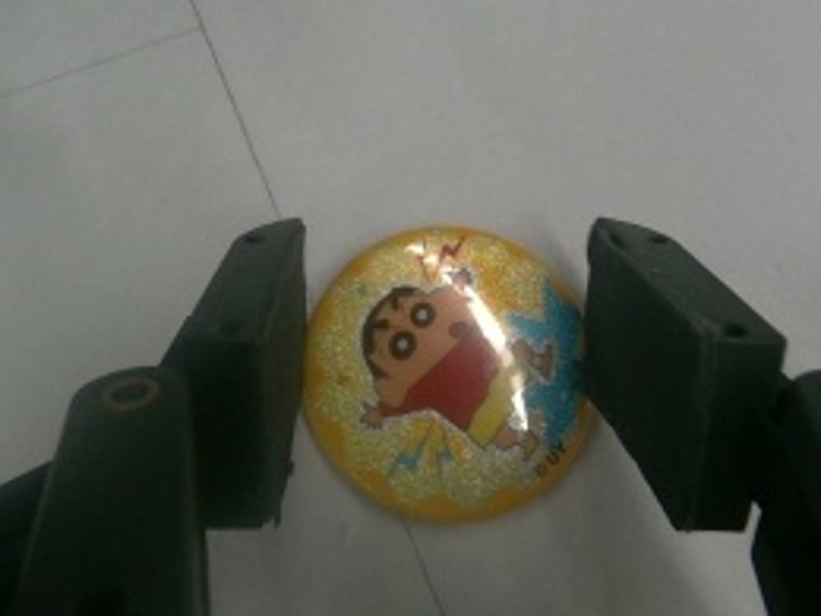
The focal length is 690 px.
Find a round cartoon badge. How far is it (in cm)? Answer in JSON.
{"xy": [446, 409], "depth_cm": 8.4}
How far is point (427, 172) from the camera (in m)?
0.119
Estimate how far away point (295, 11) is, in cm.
13.1
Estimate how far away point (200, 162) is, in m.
0.119
